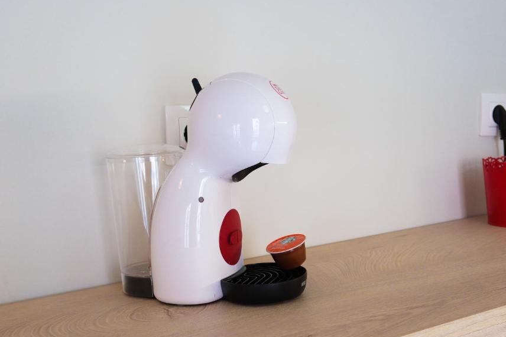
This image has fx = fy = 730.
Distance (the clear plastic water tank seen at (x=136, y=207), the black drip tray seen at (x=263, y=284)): 8.9 inches.
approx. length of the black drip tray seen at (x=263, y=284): 4.1 inches.
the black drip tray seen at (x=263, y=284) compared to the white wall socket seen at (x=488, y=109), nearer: The black drip tray.
